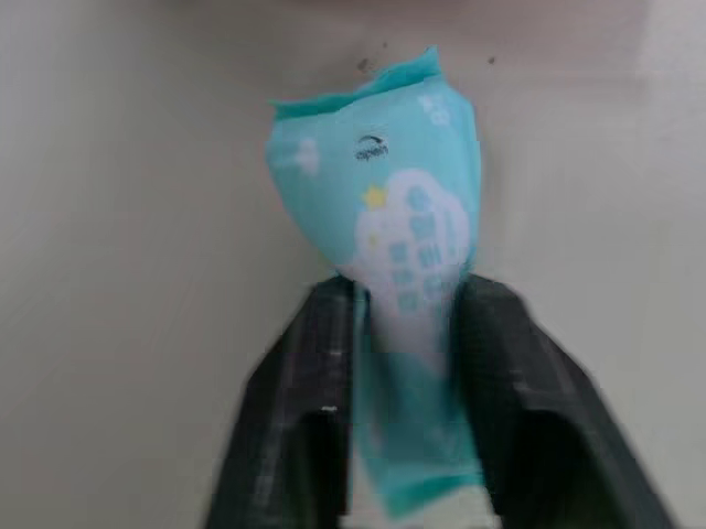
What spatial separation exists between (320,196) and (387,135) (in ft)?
0.059

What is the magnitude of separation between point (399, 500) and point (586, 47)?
132 mm

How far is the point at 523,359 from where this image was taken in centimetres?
6.5

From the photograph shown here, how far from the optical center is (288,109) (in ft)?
0.307

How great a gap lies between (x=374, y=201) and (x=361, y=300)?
1.9 centimetres

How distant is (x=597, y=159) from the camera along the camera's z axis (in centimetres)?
11.9

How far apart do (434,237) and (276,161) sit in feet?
0.117

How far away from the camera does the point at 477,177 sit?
9.2 centimetres

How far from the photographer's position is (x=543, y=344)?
67 millimetres

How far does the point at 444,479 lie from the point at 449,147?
68mm

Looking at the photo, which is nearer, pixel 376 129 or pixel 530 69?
pixel 376 129

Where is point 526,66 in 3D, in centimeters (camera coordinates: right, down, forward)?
(5.1, -5.8, 12.5)

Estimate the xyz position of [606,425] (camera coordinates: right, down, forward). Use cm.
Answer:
(3.6, 2.3, 6.1)

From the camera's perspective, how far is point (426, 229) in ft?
0.268

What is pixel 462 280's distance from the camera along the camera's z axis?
0.084m

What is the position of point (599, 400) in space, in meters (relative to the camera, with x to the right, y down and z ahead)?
(0.036, 0.020, 0.063)

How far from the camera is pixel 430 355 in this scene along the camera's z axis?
82mm

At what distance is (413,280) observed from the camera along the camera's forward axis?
0.268ft

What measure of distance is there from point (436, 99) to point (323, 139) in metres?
0.025

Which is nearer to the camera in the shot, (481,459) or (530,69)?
(481,459)
